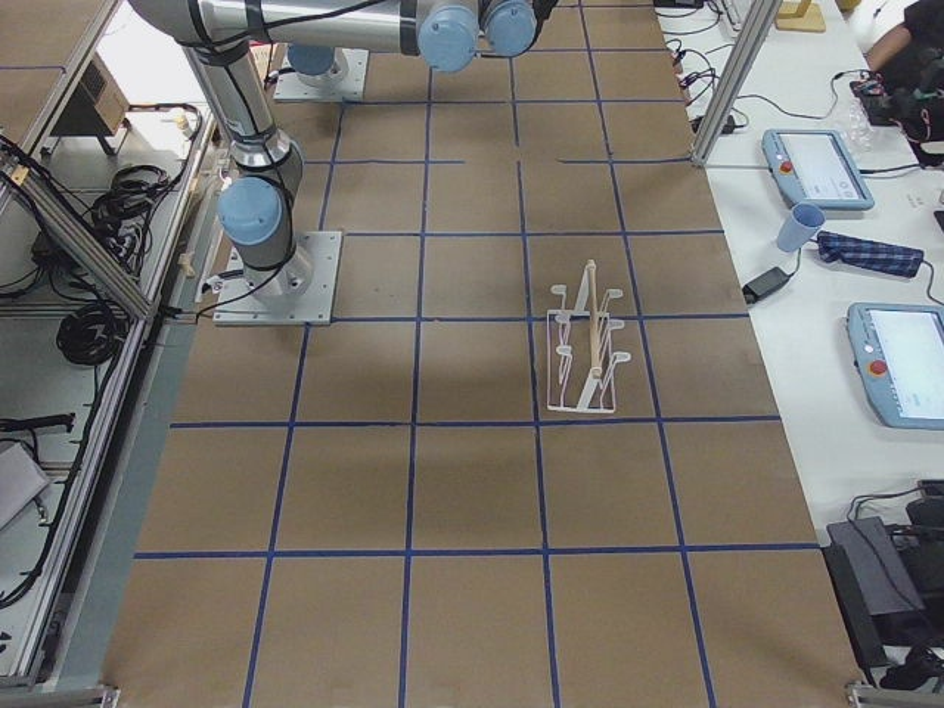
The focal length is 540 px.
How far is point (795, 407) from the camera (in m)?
1.155
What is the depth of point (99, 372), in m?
1.852
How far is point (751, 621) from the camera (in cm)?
88.6
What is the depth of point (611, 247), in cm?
127.5
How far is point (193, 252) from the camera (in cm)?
228.5
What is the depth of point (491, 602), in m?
0.905
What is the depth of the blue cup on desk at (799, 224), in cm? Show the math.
Actual size ≈ 12.7 cm
Opposite edges: (782, 246), (816, 203)
Apparent size = √((816 − 782)² + (246 − 203)²) = 55 px
Depth = focal length × actual size ÷ apparent size = 540 × 12.7 ÷ 55 = 124.7 cm
